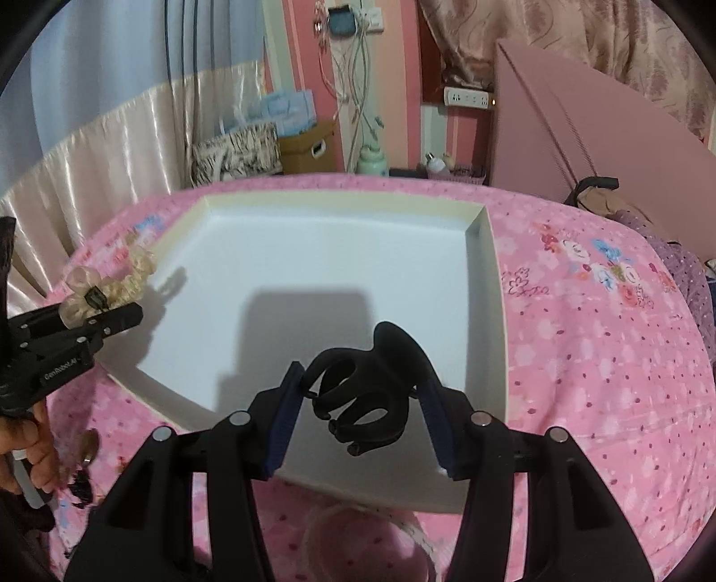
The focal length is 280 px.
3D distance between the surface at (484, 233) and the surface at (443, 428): 18.7 cm
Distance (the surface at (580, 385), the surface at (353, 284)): 18.9 cm
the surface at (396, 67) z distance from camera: 65.5 cm
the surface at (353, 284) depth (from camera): 22.0 cm
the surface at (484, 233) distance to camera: 21.4 cm
